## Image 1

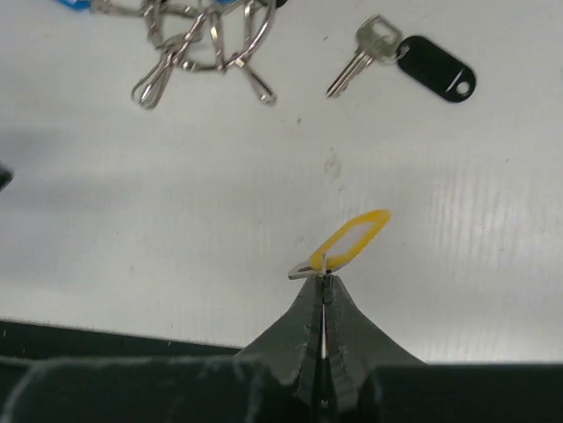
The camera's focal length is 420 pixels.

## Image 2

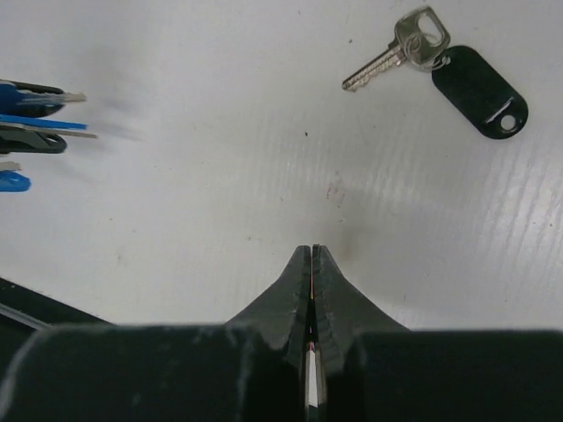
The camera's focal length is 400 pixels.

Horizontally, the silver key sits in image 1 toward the right.
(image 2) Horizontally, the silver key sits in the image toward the right.
